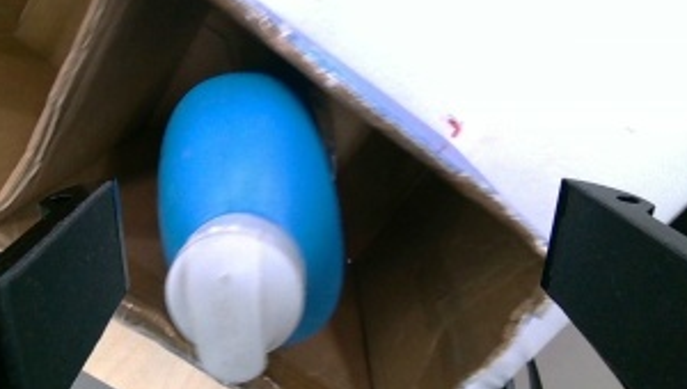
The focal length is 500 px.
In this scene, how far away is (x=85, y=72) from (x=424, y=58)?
19.5 cm

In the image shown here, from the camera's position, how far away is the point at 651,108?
12.00 inches

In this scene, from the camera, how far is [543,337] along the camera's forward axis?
35.1cm

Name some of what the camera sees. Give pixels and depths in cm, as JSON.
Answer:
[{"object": "bottle", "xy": [250, 193], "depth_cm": 13.0}]

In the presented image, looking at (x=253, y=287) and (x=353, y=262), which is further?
(x=353, y=262)

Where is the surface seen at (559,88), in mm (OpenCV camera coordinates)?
(123, -61, 298)

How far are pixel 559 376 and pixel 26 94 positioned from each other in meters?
0.38

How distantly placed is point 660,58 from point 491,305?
0.21 meters

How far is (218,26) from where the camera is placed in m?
0.28

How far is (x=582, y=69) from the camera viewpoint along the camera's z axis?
0.972 ft

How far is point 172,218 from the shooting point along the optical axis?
0.453 ft

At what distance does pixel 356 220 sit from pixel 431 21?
0.413ft

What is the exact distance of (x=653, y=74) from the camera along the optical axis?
11.76 inches

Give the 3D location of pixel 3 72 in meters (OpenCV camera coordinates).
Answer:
(-0.173, -0.063, 0.233)

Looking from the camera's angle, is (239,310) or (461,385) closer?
(239,310)

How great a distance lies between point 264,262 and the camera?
11.3cm

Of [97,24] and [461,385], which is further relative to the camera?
[461,385]

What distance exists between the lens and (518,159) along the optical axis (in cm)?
31.0
